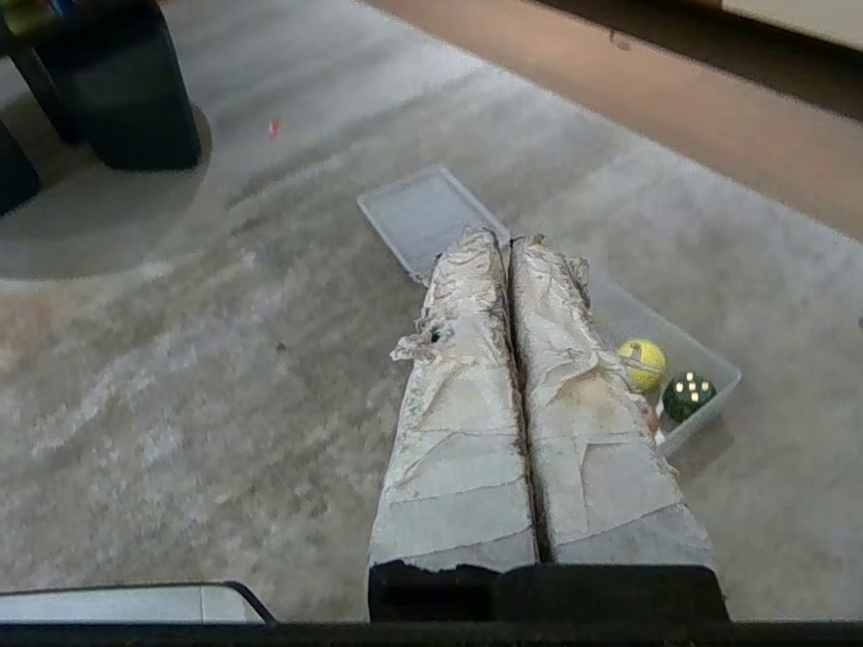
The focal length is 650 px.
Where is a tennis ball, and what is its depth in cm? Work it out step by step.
Position in the image: (640, 351)
Edge pixels: (632, 339), (656, 386)
Span in pixels = √((656 - 632)² + (386 - 339)²) = 53 px
Real span ≈ 6.6 cm
Distance from the camera = focal length × real span / span in pixels = 650 × 6.6 / 53 = 80.9 cm
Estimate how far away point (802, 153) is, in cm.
118.6
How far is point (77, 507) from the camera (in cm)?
84.9
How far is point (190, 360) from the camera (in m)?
1.003
